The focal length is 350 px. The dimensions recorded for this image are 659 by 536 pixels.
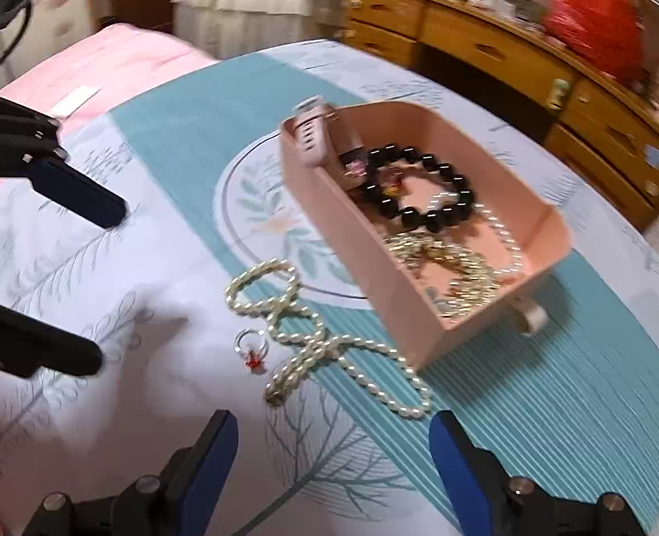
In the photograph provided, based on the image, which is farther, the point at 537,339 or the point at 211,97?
the point at 211,97

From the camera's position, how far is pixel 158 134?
0.967 ft

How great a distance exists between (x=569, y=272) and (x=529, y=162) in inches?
5.84

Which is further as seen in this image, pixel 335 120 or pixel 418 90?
pixel 418 90

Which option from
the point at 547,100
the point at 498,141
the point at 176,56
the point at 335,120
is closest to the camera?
the point at 335,120

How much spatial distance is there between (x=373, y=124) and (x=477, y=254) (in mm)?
132

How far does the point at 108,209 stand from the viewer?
13.7cm

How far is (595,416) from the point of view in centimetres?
15.6

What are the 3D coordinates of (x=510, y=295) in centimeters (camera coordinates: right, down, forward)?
(8.7, 1.1, 15.1)

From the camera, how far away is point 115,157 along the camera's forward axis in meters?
0.28

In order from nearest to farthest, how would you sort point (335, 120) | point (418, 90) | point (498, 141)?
point (335, 120) → point (498, 141) → point (418, 90)

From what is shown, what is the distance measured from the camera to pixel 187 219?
8.86 inches

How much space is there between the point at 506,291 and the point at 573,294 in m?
0.12

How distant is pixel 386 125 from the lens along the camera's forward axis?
0.26 meters

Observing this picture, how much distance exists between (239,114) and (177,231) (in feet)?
0.53

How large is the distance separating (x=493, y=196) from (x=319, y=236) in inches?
5.18

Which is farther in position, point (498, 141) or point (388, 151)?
point (498, 141)

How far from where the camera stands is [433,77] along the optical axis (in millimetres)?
1041

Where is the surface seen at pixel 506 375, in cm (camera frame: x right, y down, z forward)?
(10.1, 5.8, 17.1)

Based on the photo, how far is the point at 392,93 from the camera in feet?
1.21

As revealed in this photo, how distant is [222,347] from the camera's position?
171mm

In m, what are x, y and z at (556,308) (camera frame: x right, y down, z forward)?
(0.157, 0.022, 0.202)

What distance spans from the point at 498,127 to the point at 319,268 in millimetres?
302
